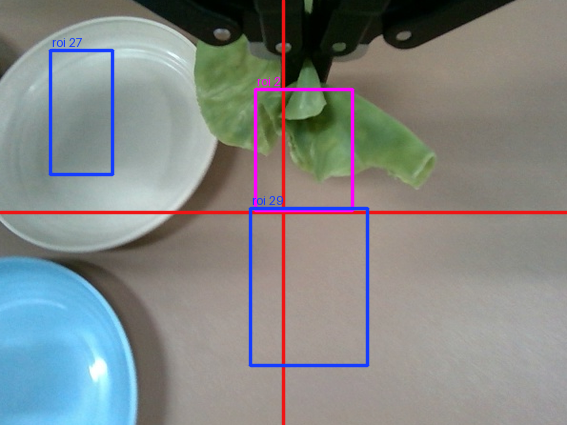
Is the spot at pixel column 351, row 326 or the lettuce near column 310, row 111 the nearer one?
Of the lettuce near column 310, row 111 and the spot at pixel column 351, row 326, the one nearer the lens is the lettuce near column 310, row 111.
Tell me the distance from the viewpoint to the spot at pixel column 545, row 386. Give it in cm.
The spot at pixel column 545, row 386 is at a depth of 23.3 cm.
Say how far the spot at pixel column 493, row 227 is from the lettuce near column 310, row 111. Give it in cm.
A string stretched from the spot at pixel column 493, row 227 to the lettuce near column 310, row 111 would measure 19.2 cm.
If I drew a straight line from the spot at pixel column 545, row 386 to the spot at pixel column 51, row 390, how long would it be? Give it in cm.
The straight-line distance between the spot at pixel column 545, row 386 and the spot at pixel column 51, row 390 is 32.4 cm.
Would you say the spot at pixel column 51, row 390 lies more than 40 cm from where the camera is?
nope
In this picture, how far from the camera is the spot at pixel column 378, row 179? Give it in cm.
The scene depth at the spot at pixel column 378, row 179 is 27.4 cm.
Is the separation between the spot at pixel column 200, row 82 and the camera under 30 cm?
yep
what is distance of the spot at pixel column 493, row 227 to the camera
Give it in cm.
The estimated depth of the spot at pixel column 493, row 227 from the camera is 25.9 cm.
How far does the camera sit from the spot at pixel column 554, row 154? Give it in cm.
Along the camera's viewing axis, the spot at pixel column 554, row 154 is 26.7 cm out.
